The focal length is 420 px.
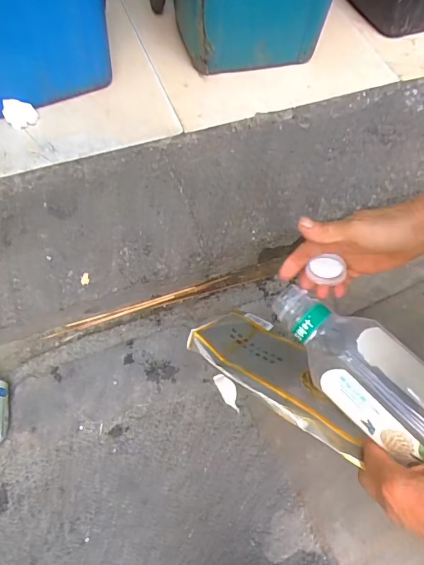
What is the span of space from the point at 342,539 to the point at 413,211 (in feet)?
1.85

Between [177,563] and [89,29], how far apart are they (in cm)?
109.8

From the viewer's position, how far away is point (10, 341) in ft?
2.91

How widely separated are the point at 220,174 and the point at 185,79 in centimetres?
33.2

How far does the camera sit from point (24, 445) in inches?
30.23

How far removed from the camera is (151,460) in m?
0.75

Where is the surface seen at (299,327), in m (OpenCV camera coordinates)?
(0.087, 0.044, 0.419)

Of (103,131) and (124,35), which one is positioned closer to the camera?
(103,131)

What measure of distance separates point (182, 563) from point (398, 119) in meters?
1.07

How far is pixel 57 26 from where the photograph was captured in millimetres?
888

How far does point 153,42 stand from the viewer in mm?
1194

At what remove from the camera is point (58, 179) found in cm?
95.6

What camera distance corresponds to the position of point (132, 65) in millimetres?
1142

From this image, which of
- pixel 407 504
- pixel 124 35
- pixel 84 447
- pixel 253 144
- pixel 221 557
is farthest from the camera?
pixel 124 35

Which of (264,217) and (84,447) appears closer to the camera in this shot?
(84,447)

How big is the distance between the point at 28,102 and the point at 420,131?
3.126 ft

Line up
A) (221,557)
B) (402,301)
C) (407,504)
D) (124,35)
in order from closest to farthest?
1. (407,504)
2. (221,557)
3. (402,301)
4. (124,35)

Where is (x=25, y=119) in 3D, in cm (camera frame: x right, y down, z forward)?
(-44.6, -39.1, 100.6)

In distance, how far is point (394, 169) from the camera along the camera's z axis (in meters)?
1.01

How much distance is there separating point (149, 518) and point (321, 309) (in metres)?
0.51

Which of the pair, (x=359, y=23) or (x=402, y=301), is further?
(x=359, y=23)

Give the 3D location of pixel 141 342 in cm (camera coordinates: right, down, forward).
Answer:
(-14.4, 12.4, 86.2)

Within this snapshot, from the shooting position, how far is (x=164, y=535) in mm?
695
